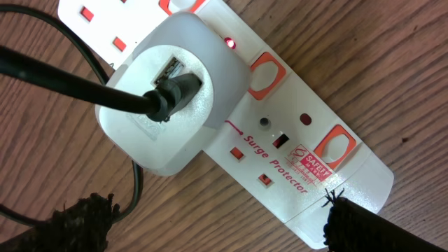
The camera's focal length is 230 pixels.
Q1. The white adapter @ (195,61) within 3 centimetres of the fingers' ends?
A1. no

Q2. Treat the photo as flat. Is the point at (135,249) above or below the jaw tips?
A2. below

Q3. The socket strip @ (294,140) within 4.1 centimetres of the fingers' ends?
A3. no

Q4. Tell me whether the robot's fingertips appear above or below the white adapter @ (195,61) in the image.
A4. below

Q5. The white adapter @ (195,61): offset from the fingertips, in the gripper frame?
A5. 1.0 centimetres to the left / 5.8 centimetres up / 1.3 centimetres forward

